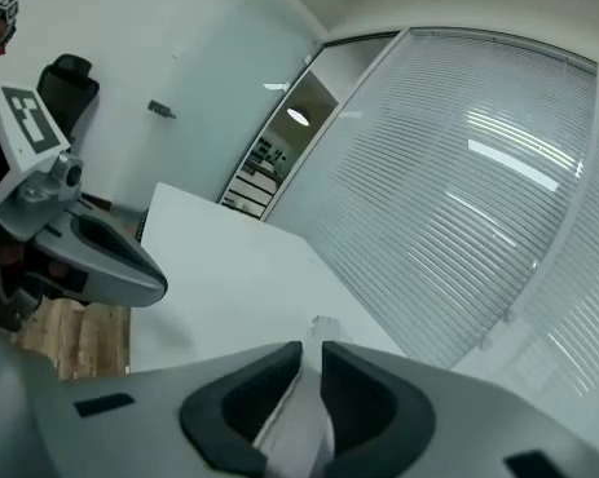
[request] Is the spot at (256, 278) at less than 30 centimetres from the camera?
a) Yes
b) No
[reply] b
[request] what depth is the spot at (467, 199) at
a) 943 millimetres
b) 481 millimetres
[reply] b
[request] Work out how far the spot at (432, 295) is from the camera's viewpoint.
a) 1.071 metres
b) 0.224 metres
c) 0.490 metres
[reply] c
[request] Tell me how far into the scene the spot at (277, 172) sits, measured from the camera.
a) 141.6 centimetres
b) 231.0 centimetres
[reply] b
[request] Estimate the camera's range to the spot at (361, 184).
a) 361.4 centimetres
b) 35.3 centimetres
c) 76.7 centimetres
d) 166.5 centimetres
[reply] c
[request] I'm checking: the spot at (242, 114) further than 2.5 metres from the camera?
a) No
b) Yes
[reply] a
